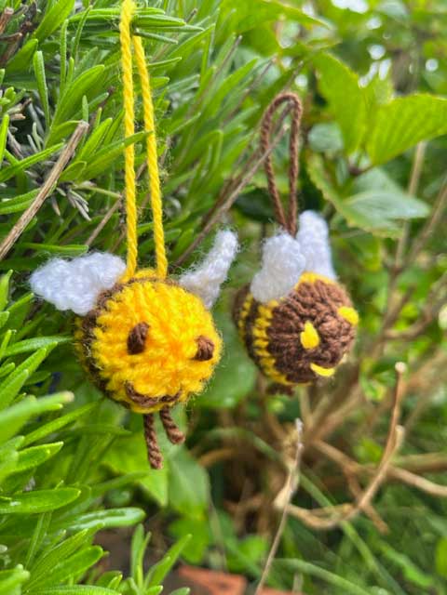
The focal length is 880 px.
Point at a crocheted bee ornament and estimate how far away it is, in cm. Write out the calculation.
Pixel: (295, 288)
Edges: (284, 96), (301, 383)
Span in the image = sqrt((301 - 284)**2 + (383 - 96)**2) = 288 px
Real span ~ 9.9 cm
Distance = focal length * real span / span in the image = 880 * 9.9 / 288 = 30.2 cm
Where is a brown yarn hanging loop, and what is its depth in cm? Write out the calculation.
Pixel: (294, 161)
Edges: (281, 94), (291, 233)
Span in the image = sqrt((291 - 281)**2 + (233 - 94)**2) = 139 px
Real span ~ 5.0 cm
Distance = focal length * real span / span in the image = 880 * 5.0 / 139 = 31.7 cm
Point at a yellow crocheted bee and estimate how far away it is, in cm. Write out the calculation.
Pixel: (142, 329)
Edges: (75, 258), (200, 390)
Span in the image = sqrt((200 - 75)**2 + (390 - 258)**2) = 182 px
Real span ~ 5.4 cm
Distance = focal length * real span / span in the image = 880 * 5.4 / 182 = 26.1 cm
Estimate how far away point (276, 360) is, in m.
0.302
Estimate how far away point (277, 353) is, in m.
0.301
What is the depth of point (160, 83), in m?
0.271
